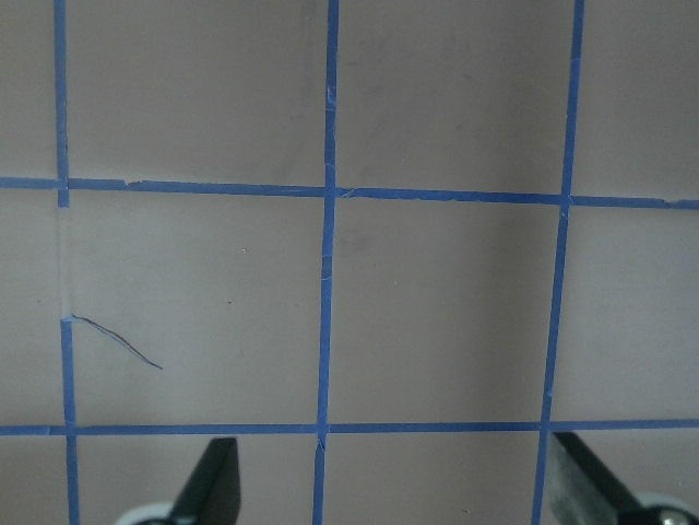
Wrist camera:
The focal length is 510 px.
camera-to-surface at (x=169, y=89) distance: 0.466 m
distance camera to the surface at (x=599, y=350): 0.540 m
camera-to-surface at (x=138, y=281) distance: 0.486 m
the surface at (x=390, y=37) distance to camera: 0.478 m
